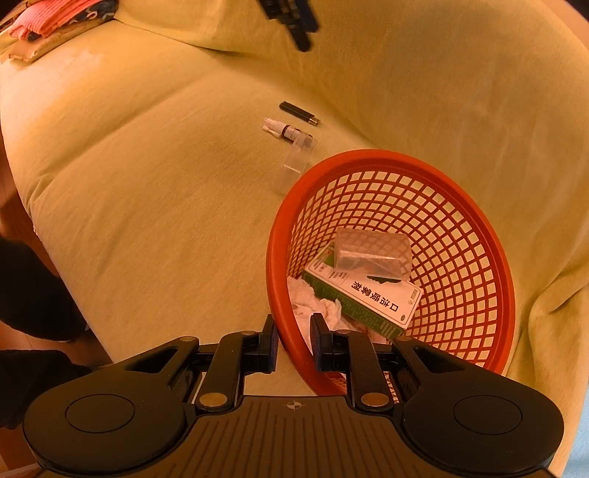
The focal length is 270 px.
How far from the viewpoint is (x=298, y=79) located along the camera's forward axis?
1.419 ft

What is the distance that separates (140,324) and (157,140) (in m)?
0.272

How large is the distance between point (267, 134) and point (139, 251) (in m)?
0.270

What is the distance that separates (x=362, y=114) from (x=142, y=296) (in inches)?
18.04

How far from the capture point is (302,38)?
0.274m

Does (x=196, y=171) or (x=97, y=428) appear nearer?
(x=97, y=428)

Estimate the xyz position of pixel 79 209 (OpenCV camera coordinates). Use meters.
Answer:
(-0.278, -0.056, 0.274)

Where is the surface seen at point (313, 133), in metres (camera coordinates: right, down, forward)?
(0.050, -0.208, 0.431)

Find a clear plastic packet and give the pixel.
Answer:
(371,253)

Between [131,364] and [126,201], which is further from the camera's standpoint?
[126,201]

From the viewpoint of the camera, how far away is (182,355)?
0.242 ft

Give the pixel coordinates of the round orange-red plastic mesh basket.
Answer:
(475, 235)

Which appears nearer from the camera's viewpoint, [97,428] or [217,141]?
[97,428]

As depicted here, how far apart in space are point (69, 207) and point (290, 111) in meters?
0.400

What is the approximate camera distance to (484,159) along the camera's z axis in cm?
35.9

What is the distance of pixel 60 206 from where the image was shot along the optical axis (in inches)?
10.56

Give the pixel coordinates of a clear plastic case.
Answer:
[296, 163]

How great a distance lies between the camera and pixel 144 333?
0.247m

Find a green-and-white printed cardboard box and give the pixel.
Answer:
[368,298]

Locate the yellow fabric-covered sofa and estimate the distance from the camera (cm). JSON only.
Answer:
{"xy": [155, 176], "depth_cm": 32.2}

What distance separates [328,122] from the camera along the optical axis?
17.82 inches

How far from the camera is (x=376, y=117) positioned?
1.366ft

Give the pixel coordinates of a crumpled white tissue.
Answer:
(316, 305)
